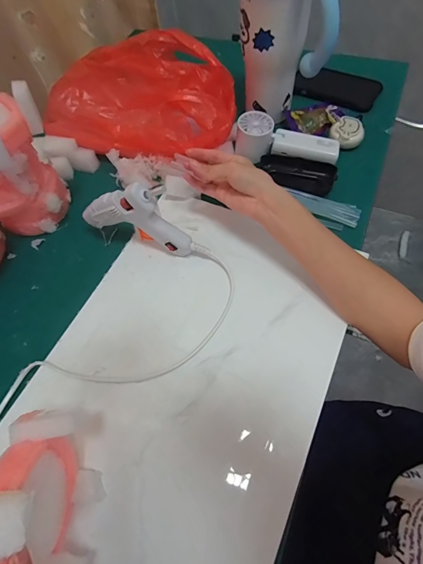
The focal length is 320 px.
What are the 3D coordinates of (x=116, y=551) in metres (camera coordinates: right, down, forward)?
(-0.084, 0.237, 0.280)

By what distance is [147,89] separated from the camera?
0.486 meters

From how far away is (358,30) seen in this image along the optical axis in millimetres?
893

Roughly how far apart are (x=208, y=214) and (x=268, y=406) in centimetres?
26.4

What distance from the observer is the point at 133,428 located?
1.074ft

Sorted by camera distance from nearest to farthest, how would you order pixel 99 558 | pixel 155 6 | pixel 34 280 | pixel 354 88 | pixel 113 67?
1. pixel 99 558
2. pixel 34 280
3. pixel 113 67
4. pixel 354 88
5. pixel 155 6

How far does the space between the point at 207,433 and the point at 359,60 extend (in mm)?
673

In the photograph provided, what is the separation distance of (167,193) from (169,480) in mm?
355

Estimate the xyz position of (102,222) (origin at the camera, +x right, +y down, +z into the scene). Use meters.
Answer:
(-0.139, -0.076, 0.407)

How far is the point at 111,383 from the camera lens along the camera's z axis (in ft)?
1.148

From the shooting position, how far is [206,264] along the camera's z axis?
16.23 inches

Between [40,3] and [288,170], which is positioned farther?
[40,3]

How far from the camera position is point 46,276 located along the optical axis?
43.6 centimetres

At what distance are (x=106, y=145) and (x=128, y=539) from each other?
0.505m

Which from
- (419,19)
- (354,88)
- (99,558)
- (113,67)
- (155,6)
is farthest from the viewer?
(419,19)

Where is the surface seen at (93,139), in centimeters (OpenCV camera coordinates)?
(-18.5, -22.4, 50.2)

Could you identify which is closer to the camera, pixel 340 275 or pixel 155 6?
pixel 340 275

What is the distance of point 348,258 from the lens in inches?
13.60

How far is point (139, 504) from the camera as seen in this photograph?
0.297 metres

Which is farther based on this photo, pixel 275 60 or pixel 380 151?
pixel 380 151

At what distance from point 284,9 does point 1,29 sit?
52.8cm

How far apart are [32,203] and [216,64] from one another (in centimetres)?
31.0

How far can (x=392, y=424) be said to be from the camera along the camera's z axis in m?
0.493
